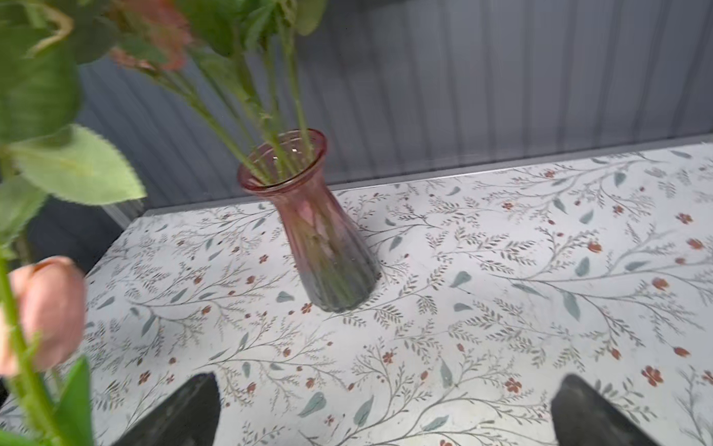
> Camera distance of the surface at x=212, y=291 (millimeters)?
604 mm
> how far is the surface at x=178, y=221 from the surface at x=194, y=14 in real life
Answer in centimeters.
60.6 cm
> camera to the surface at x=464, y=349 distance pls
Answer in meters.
0.399 m
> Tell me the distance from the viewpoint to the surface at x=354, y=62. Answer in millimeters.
523 mm
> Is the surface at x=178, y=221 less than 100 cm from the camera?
yep
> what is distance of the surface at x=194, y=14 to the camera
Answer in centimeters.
26.8 cm
